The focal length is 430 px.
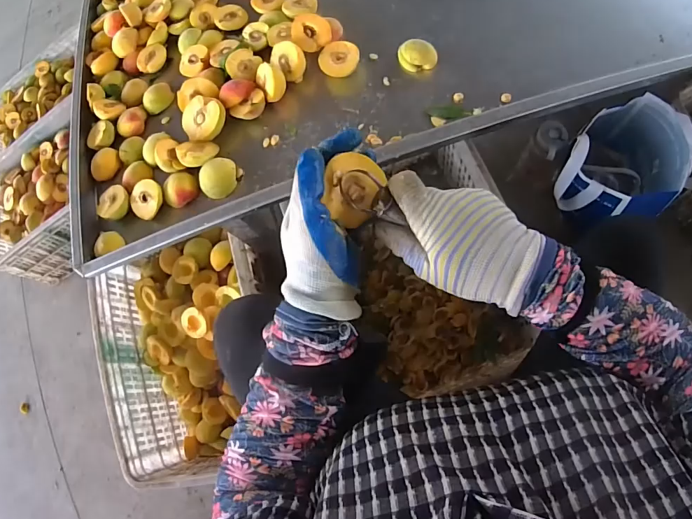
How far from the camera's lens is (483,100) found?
0.614 metres

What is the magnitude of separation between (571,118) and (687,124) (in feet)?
0.906

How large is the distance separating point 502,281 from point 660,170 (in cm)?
76.8

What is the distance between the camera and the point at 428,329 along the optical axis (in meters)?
0.833

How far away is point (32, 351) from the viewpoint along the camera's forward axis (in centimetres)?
117.7

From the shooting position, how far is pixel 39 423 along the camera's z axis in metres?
1.082

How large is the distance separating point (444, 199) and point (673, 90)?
0.823 metres

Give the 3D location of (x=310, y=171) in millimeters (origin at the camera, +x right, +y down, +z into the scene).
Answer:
(-28, -70, 340)

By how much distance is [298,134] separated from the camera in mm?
653

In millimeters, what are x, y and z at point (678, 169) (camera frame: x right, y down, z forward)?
(718, -184, 708)

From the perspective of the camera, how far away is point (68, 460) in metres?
1.038

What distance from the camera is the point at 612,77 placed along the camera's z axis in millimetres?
529

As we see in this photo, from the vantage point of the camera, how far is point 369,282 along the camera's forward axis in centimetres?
93.9

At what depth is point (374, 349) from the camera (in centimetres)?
89.9

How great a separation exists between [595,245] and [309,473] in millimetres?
841

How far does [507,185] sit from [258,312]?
0.741 meters

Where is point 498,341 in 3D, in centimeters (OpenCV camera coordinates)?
(31.8, 17.0, 84.8)
